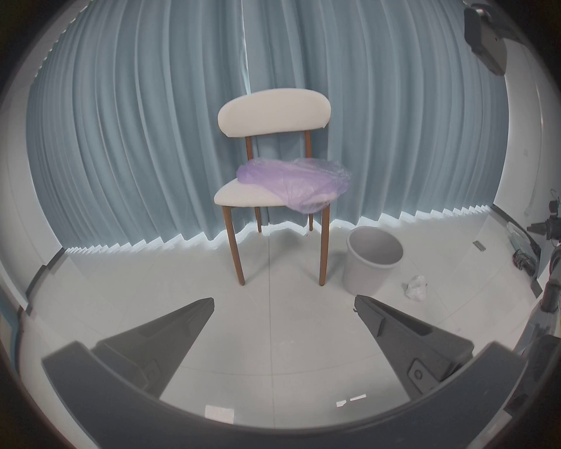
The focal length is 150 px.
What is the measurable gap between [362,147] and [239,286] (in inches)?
37.06

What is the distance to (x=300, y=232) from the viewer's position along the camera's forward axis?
0.98 metres

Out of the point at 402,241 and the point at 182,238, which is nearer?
the point at 402,241

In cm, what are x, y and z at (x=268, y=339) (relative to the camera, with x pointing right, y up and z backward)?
(-4.5, -41.4, -46.9)

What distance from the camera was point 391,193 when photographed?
0.91m

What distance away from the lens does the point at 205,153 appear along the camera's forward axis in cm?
71.5

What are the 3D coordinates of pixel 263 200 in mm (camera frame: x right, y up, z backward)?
(-49, 69, -417)

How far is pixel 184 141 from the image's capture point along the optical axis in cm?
61.7

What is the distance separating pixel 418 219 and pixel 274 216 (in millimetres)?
1161

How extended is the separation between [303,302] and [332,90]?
0.96 meters

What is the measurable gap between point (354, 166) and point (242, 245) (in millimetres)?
809

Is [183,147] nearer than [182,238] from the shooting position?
Yes

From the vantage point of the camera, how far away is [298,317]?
534 millimetres

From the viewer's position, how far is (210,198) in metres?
0.86

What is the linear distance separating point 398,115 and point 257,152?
796 mm

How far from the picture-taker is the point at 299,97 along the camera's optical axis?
0.51 metres

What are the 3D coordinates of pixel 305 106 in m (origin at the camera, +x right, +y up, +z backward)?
(0.102, 0.491, -0.518)

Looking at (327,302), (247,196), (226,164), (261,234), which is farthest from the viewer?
(261,234)

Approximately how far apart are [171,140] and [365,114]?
3.354 feet

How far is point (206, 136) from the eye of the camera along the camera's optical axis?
633 millimetres

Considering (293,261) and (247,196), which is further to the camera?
(293,261)

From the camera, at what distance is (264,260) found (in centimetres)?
80.5

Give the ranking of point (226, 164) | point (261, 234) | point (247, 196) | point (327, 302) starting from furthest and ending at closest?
point (261, 234), point (226, 164), point (327, 302), point (247, 196)
